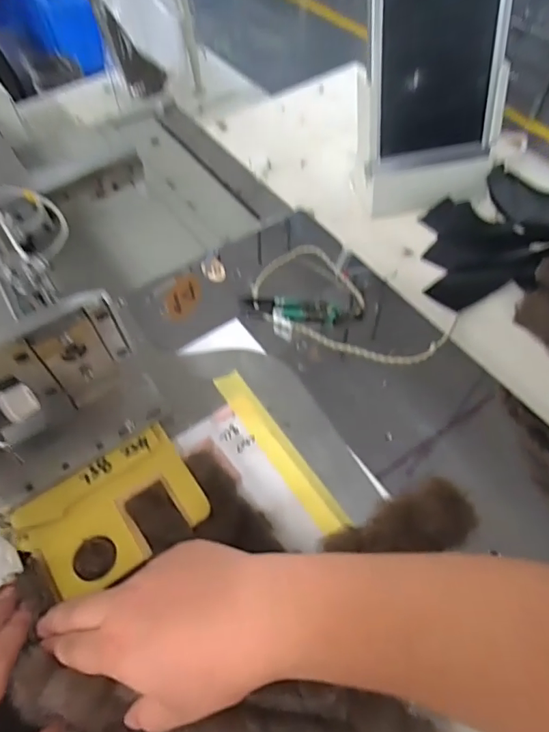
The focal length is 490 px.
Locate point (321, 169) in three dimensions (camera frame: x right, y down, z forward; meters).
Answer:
(0.062, -0.260, 0.649)

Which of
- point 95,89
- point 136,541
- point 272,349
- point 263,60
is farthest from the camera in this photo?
point 263,60

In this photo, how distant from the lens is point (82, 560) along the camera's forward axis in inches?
14.41

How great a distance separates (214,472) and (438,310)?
28.6 centimetres

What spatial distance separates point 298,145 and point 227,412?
443mm

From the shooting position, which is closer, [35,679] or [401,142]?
[35,679]

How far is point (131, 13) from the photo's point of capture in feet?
2.53

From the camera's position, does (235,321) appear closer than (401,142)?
Yes

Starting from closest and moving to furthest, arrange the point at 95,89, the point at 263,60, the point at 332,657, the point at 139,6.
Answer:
the point at 332,657 < the point at 139,6 < the point at 95,89 < the point at 263,60

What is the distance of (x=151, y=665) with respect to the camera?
26.5 cm

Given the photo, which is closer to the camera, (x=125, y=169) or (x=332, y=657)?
(x=332, y=657)

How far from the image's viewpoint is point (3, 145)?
0.59 meters

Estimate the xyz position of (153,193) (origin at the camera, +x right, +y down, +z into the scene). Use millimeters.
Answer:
(-148, -212, 605)

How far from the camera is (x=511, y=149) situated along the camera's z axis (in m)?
0.63

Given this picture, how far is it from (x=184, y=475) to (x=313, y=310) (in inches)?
8.20

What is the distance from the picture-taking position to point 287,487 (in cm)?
40.3

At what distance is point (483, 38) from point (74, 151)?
0.51 m

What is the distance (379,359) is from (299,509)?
0.17 meters

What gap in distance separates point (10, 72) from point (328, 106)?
1.41 meters

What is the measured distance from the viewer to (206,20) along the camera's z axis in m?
2.36

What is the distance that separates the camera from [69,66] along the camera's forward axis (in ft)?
4.51

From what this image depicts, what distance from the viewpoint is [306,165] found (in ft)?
2.15

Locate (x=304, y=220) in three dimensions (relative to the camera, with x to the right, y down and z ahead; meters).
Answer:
(0.036, -0.173, 0.584)
